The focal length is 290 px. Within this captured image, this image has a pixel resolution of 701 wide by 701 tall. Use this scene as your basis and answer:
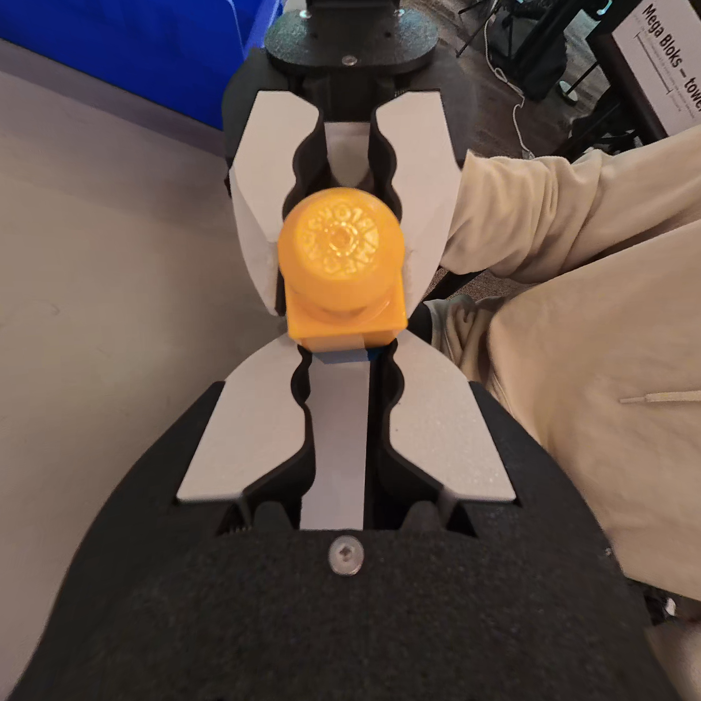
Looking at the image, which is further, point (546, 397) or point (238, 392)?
point (546, 397)

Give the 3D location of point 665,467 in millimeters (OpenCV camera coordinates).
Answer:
(283, 105, 264)

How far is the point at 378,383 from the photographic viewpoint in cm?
32.5

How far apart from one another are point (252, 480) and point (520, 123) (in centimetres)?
289.6

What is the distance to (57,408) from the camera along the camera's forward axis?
17.7 cm

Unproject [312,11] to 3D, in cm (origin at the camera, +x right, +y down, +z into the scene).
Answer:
(-1.7, -14.9, 13.0)

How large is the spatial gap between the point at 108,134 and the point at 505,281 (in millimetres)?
1439

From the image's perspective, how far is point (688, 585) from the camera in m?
0.249

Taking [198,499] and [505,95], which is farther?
[505,95]

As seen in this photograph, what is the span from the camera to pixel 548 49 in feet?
6.864

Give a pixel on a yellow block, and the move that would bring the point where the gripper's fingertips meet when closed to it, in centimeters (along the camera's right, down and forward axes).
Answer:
(341, 265), offset (-0.1, -0.8, -8.3)

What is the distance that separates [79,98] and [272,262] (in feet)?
0.980

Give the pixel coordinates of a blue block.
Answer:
(341, 357)

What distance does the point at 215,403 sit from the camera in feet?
0.277

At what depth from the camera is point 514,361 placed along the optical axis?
1.181 feet

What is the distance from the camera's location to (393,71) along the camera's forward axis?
0.117 metres

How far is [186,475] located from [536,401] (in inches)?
15.12

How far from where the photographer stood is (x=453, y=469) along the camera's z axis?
2.64 inches

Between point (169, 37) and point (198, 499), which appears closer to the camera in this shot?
point (198, 499)
